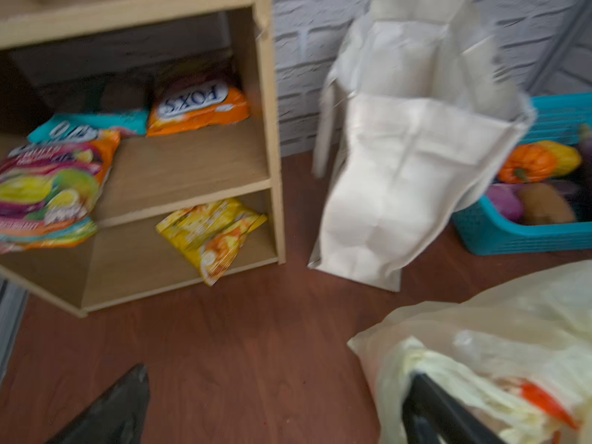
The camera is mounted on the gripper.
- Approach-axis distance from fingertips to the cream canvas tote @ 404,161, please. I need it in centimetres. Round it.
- Around 17 cm.
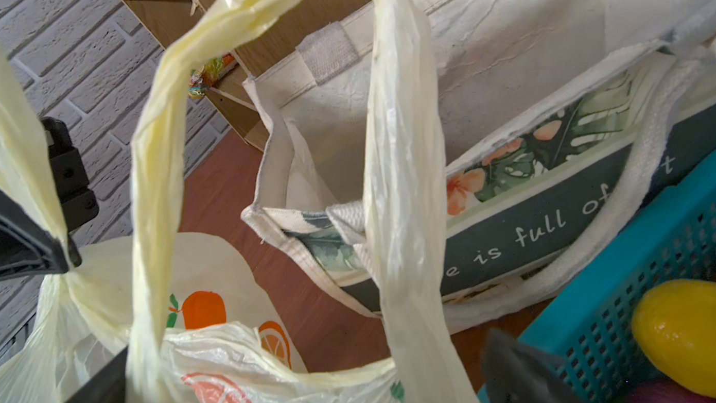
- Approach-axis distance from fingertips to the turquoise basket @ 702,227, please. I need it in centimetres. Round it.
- Around 11 cm.
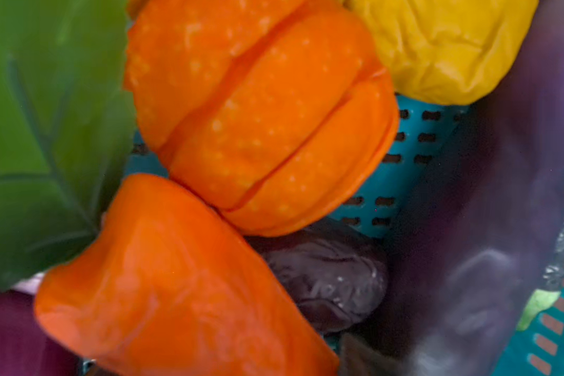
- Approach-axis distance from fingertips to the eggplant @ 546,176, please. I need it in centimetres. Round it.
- Around 3 cm.
